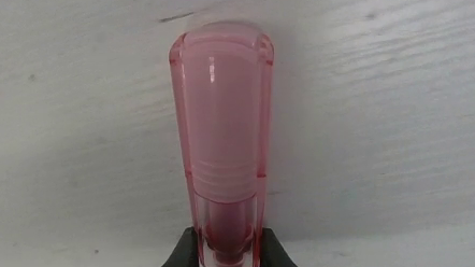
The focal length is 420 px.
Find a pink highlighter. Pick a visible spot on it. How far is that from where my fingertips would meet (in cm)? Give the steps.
Where the fingertips would meet: pixel (232, 231), depth ≈ 14.9 cm
Pink highlighter: pixel (221, 60), depth ≈ 11.2 cm
Forward = object depth - fingertip depth = 11.2 - 14.9 = -3.7 cm
Right of the fingertips ≈ -0.2 cm
Down from the fingertips ≈ -4.9 cm
Total distance = √(forward² + right² + down²) = √((-3.7)² + (-0.2)² + (-4.9)²) = 6.1 cm
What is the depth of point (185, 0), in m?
0.112
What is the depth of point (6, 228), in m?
0.157
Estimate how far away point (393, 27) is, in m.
0.112
